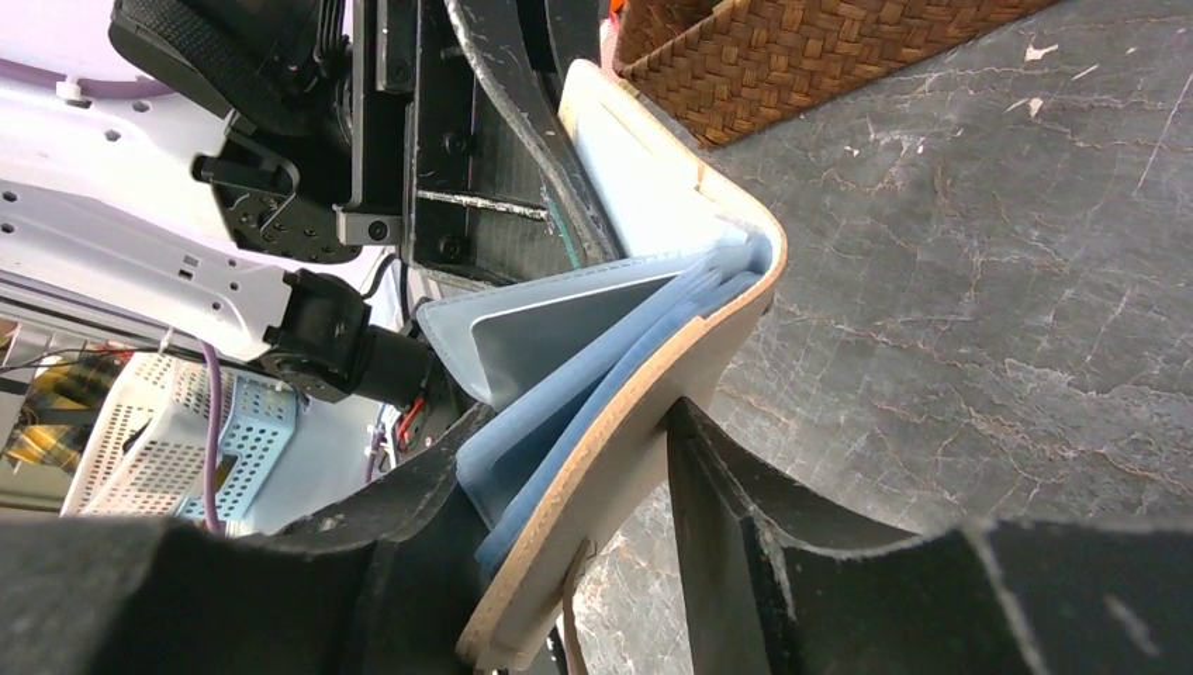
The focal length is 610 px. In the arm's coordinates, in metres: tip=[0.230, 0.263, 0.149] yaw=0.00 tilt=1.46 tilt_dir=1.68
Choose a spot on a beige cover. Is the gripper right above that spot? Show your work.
Beige cover: pixel (615, 470)
Where the gripper would land: (851, 510)
Error right in the picture ≈ 0.027 m (measured parallel to the ground, though from here the point appears left of the landing spot)
Error up in the picture ≈ -0.026 m (measured parallel to the ground, though from here the point appears above the landing spot)
Picture right, in the arm's axes = (cos(yaw), sin(yaw)) = (cos(0.00), sin(0.00)) = (1.000, 0.000)
Picture up, in the arm's axes = (-sin(yaw), cos(yaw)) = (0.000, 1.000)
Move = error right * picture right + error up * picture up = 0.027 * (1.000, 0.000) + (-0.026) * (0.000, 1.000) = (0.027, -0.026) m
New position = tip + move = (0.230, 0.263) + (0.027, -0.026) = (0.257, 0.237) m
Distance to move = sqrt(0.027^2 + (-0.026)^2) = 0.037 m
Lined up (within 0.02 m)? 0.037 >= 0.02, so no
